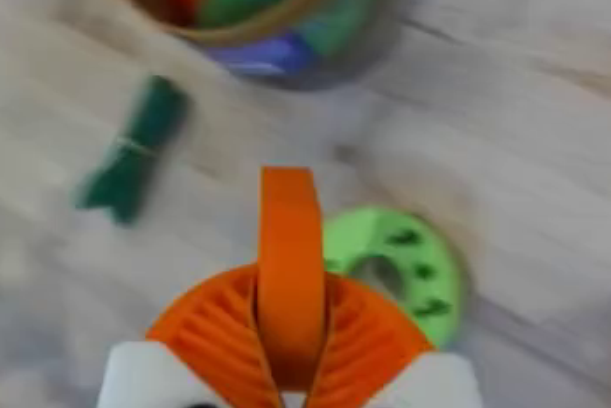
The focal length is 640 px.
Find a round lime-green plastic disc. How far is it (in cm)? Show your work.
Position in the image: (379, 237)
Opposite edges: (336, 218), (463, 307)
Apparent size = sqrt((463 - 336)^2 + (307 - 218)^2) = 155 px
Physical size ≈ 8.3 cm
Depth = focal length * physical size / apparent size = 640 * 8.3 / 155 = 34.3 cm
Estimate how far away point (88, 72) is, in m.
0.451
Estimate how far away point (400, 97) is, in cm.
36.9
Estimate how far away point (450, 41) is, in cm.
36.1
